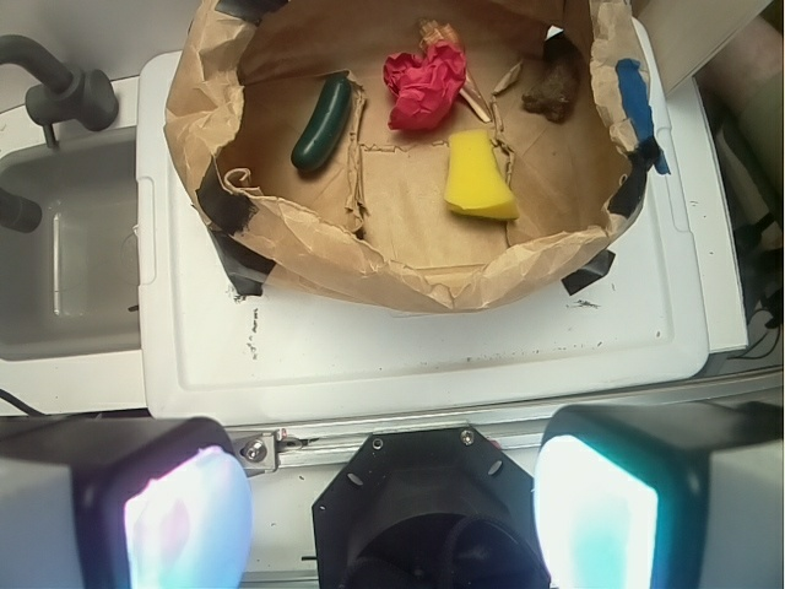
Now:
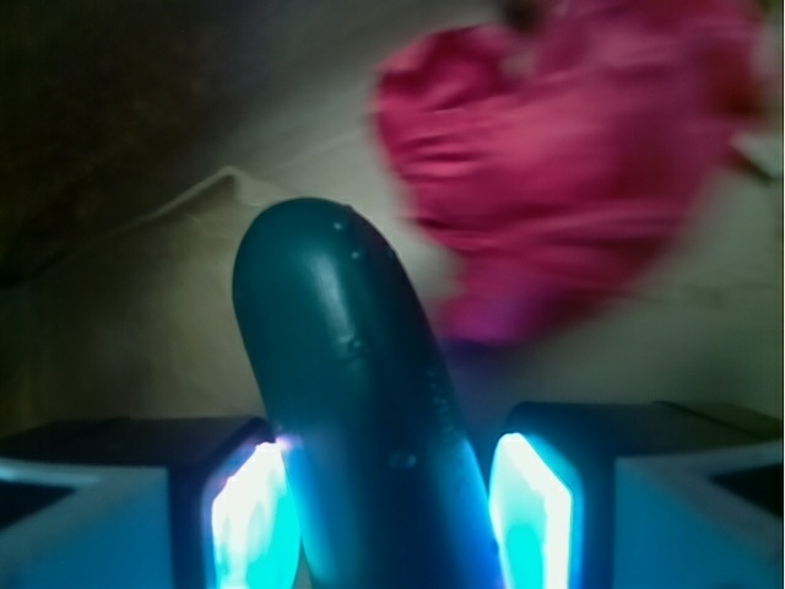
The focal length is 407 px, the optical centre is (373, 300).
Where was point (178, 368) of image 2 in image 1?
[297, 124]
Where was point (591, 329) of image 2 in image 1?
[430, 147]
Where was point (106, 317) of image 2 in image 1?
[275, 101]
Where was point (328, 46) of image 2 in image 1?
[381, 44]
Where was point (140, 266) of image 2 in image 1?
[295, 89]
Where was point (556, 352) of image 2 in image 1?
[418, 150]
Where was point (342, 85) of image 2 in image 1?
[382, 57]
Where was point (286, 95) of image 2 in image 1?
[364, 54]
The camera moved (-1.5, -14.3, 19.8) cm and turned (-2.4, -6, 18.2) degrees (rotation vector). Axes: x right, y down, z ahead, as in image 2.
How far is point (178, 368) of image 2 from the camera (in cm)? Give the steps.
Same point in image 1: (297, 124)
Lens distortion: small
Corrected for the turn = (297, 124) rotated by (2.4, 6, -18.2) degrees = (285, 134)
Parallax in y = 134 - 368 = -234 px
Pixels from centre = 134 - 300 = -166 px
Depth = (focal length * move down - pixels from centre * move ahead) / parallax = (407 * (-14.3) - (-166) * 19.8) / (-234) = (-5820.1 - (-3286.8)) / (-234) = -2533.3 / (-234) = 10.8 cm
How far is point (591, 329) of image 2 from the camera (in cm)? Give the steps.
Same point in image 1: (430, 147)
Lens distortion: small
Corrected for the turn = (430, 147) rotated by (2.4, 6, -18.2) degrees = (419, 108)
Parallax in y = 108 - 329 = -221 px
Pixels from centre = 108 - 300 = -192 px
Depth = (focal length * move down - pixels from centre * move ahead) / parallax = (407 * (-14.3) - (-192) * 19.8) / (-221) = (-5820.1 - (-3801.6)) / (-221) = -2018.5 / (-221) = 9.1 cm
